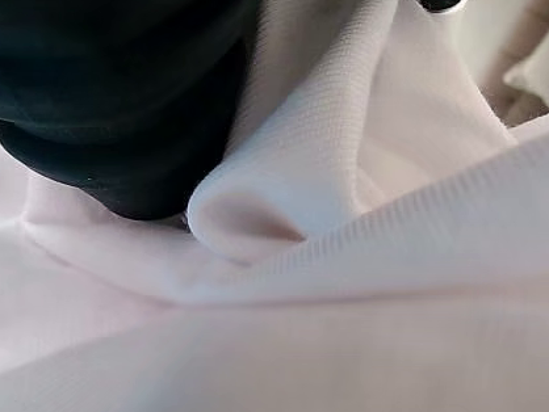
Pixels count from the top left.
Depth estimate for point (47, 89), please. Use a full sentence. The distance between the lens and point (47, 89) is 2.2 inches.
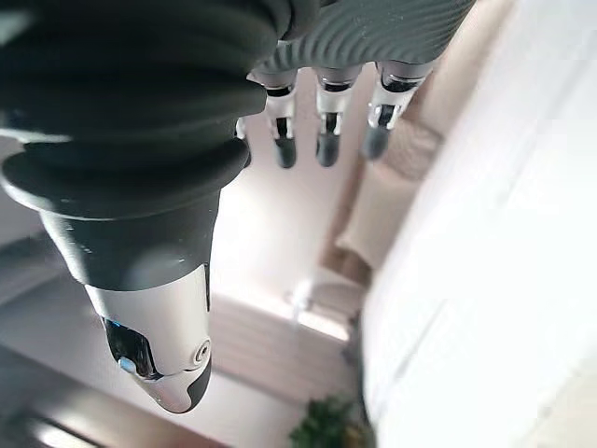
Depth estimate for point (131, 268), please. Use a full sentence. The distance between the lens and point (131, 268) is 2.5 inches.
